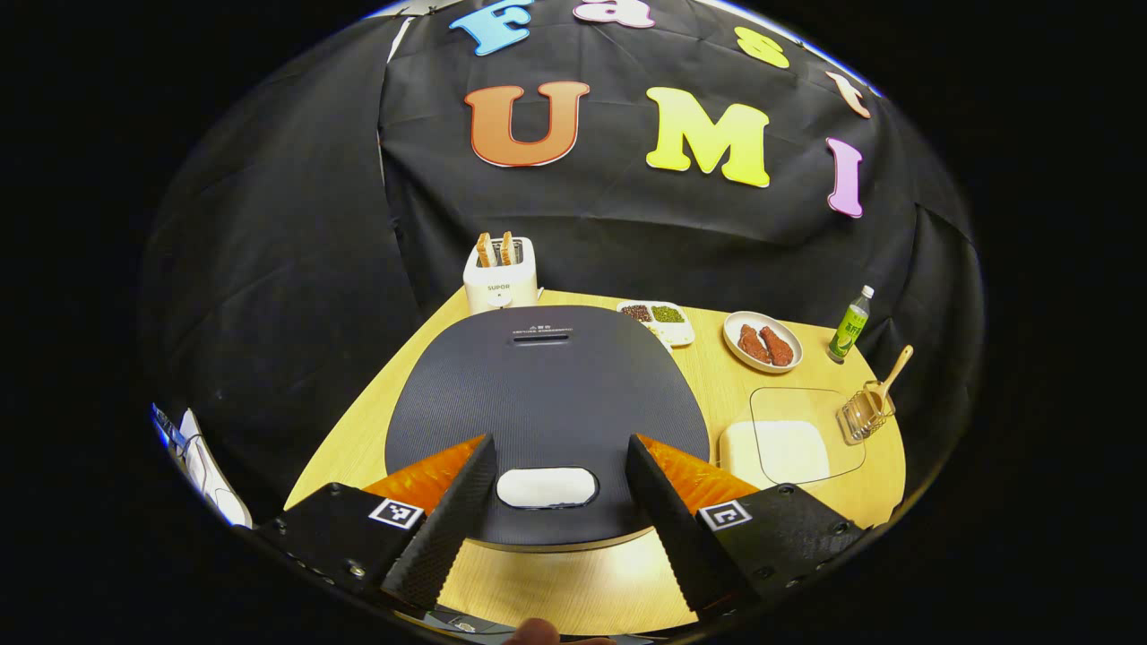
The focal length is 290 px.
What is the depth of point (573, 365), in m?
0.199
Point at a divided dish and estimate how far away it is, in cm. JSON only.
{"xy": [659, 318], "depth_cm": 56.3}
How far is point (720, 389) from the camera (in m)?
0.404
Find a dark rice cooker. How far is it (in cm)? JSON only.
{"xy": [538, 394], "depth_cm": 17.8}
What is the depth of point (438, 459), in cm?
11.1
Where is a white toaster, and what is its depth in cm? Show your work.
Position in the image: (499, 273)
Edge pixels: (463, 280), (535, 269)
Size in pixels = √((535 − 463)² + (280 − 269)²) = 73 px
Physical size ≈ 11.1 cm
Distance = focal length × physical size ÷ size in pixels = 290 × 11.1 ÷ 73 = 44.1 cm
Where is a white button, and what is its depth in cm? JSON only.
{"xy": [547, 486], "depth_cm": 12.5}
